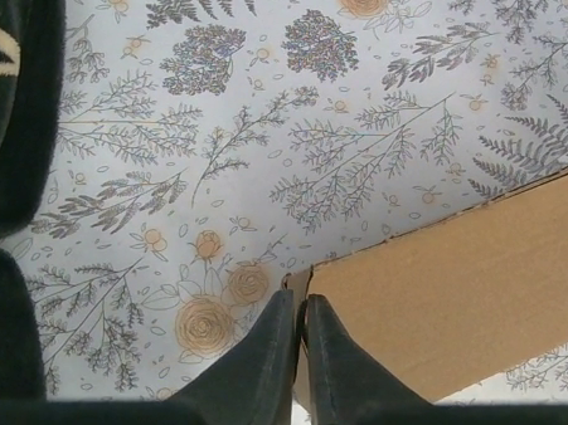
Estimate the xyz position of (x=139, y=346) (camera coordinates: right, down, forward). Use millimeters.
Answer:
(-96, 89, 361)

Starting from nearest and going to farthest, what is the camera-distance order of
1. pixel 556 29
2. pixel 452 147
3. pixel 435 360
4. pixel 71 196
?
pixel 435 360 → pixel 71 196 → pixel 452 147 → pixel 556 29

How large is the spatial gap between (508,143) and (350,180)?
0.130 m

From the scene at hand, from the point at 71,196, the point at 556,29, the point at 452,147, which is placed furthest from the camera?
the point at 556,29

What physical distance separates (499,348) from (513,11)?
1.168 feet

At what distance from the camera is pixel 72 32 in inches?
16.54

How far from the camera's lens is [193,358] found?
14.20 inches

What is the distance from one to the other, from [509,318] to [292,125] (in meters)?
0.252

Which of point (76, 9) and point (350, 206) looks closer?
point (350, 206)

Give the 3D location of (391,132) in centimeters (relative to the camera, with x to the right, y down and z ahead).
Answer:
(8.2, -6.1, 41.2)

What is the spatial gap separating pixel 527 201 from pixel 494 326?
50 millimetres

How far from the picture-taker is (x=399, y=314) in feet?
0.619

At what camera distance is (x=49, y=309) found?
36.4 centimetres

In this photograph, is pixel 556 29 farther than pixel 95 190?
Yes

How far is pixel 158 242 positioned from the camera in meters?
0.380

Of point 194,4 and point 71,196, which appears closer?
point 71,196

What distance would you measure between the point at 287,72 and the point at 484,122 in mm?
158

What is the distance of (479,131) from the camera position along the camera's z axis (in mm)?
417

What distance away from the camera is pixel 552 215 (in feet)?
0.667

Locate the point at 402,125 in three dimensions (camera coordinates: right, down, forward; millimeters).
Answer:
(91, -67, 414)

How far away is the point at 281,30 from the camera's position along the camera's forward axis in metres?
0.430

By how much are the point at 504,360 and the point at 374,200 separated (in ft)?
0.711

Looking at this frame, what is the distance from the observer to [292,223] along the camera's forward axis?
38.9 centimetres
